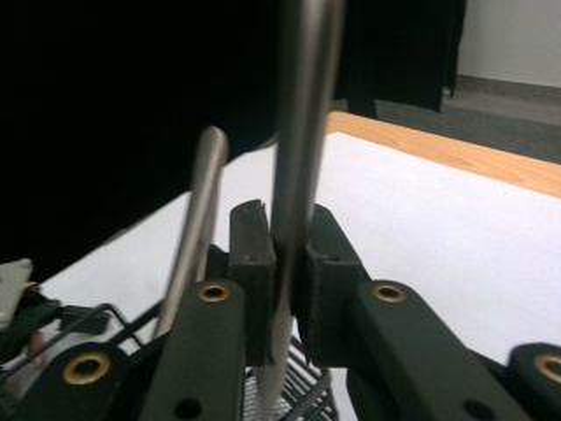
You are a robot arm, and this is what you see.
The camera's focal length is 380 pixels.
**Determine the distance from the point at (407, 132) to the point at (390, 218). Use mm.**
197

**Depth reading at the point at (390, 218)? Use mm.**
369

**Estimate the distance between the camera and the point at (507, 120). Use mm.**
1598

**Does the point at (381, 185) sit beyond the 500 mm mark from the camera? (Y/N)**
N

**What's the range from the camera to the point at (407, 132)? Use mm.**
519

